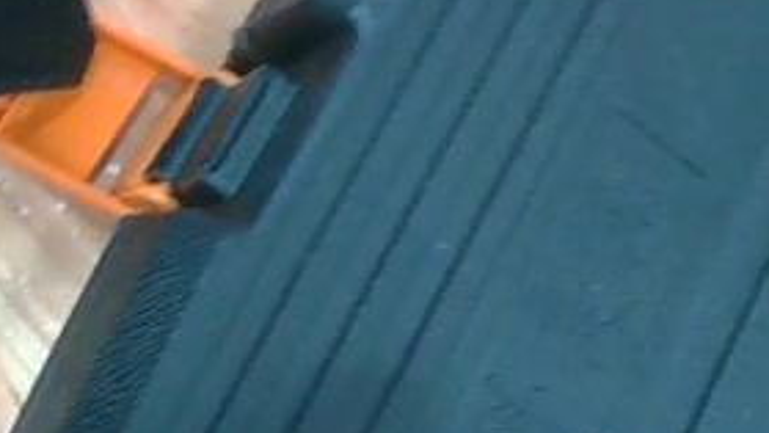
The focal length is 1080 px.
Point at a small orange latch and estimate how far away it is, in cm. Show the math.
Location: (92, 136)
Edge pixels: (62, 191), (130, 37)
Span in the image = sqrt((130 - 62)^2 + (191 - 37)^2) = 168 px
True span ≈ 3.7 cm
Depth = focal length * true span / span in the image = 1080 * 3.7 / 168 = 23.8 cm
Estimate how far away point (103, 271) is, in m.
0.20
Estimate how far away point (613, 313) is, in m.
0.20
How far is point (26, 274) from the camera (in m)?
0.23
